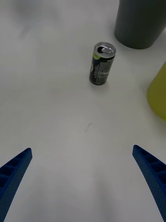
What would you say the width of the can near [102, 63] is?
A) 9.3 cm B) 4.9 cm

B)

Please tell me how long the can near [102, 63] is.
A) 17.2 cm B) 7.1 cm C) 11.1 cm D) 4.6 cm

C)

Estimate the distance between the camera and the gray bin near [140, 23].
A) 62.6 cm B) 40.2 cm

B)

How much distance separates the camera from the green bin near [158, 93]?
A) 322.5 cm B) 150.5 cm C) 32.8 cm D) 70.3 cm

C)

